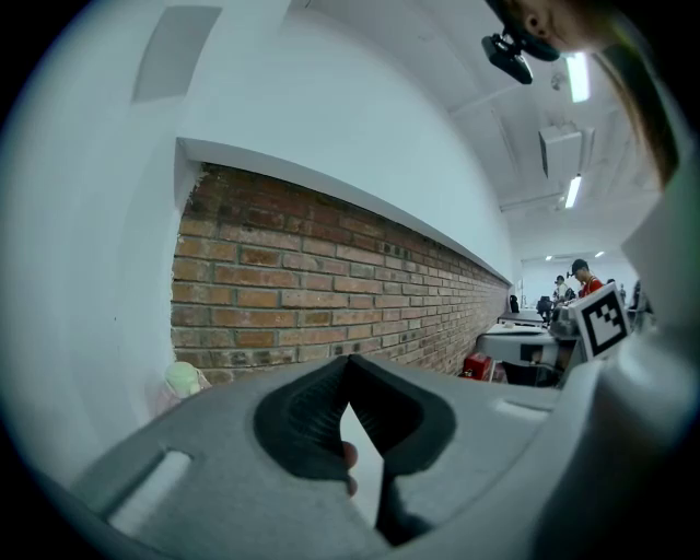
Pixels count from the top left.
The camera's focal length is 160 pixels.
Which is the more faraway one, the spot at pixel [217, 300] or the spot at pixel [481, 359]? Reply in plain English.
The more distant is the spot at pixel [481, 359].
Depth of the spot at pixel [295, 235] from the viewer? Reply in plain English.
492mm.
For this image, is the spot at pixel [415, 322] less than 2000mm away from the camera? Yes or no?
yes
From where this photo was taken, how far away is the spot at pixel [349, 281]? Reply in plain English.
About 598mm from the camera.
dist the spot at pixel [481, 359] to the spot at pixel [405, 190]? Reply in plain English.
Estimated: 1608mm.
What's the camera depth reading for the spot at pixel [405, 190]? Reply in plain English.
About 557mm from the camera.
Compute the norm of the vector from the spot at pixel [310, 331] to the spot at pixel [415, 322]. Reply in plain English.
Approximately 566mm.
What's the spatial distance between the spot at pixel [295, 235] and the spot at pixel [349, 281]? Reply in plain English.
246mm
